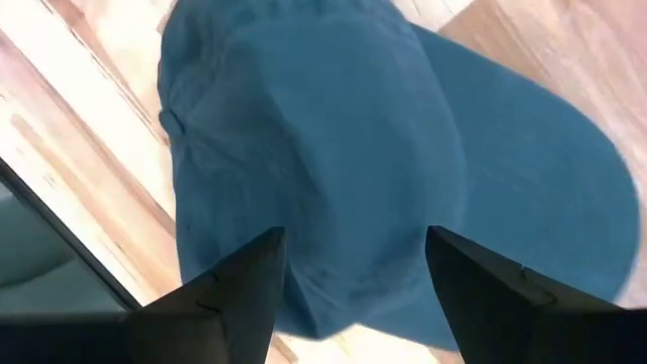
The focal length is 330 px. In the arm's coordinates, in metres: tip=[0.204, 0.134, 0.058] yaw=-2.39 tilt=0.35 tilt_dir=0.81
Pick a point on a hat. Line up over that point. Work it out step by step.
Hat: pixel (358, 135)
Spot straight below the gripper: (365, 229)
Error right in the image: about -0.006 m
Error up in the image: about 0.032 m
Image right, in the arm's axes = (cos(yaw), sin(yaw)) = (cos(-2.39), sin(-2.39)) = (-0.731, -0.683)
Image up, in the arm's axes = (-sin(yaw), cos(yaw)) = (0.683, -0.731)
Move = error right * image right + error up * image up = -0.006 * (-0.731, -0.683) + 0.032 * (0.683, -0.731) = (0.026, -0.019) m
New position = tip + move = (0.204, 0.134) + (0.026, -0.019) = (0.230, 0.115) m
Length of the move = sqrt(0.026^2 + (-0.019)^2) = 0.032 m
Lined up already (within 0.02 m)? 0.032 >= 0.02, so no
